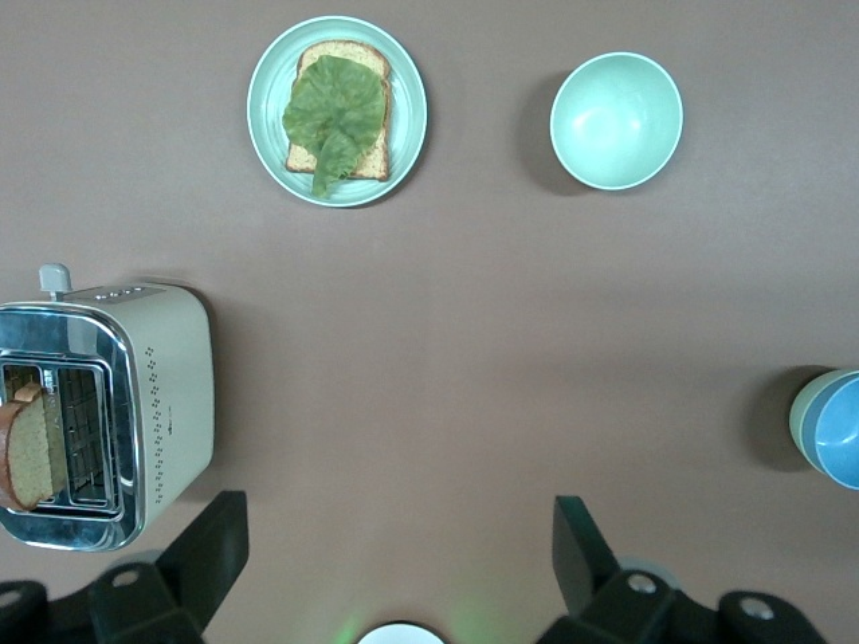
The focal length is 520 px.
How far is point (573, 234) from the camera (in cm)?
60.7
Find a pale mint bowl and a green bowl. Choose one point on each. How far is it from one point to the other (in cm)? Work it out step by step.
Pale mint bowl: pixel (615, 120), depth ≈ 57.0 cm
Green bowl: pixel (800, 417), depth ≈ 59.1 cm
Gap in the image plane ≈ 39.9 cm
Depth gap = 59.1 - 57.0 = 2.1 cm
Total distance = sqrt(gap in the image plane^2 + depth gap^2) = sqrt(39.9^2 + 2.1^2) = 40.0 cm
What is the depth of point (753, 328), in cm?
62.0
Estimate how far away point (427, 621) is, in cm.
71.8
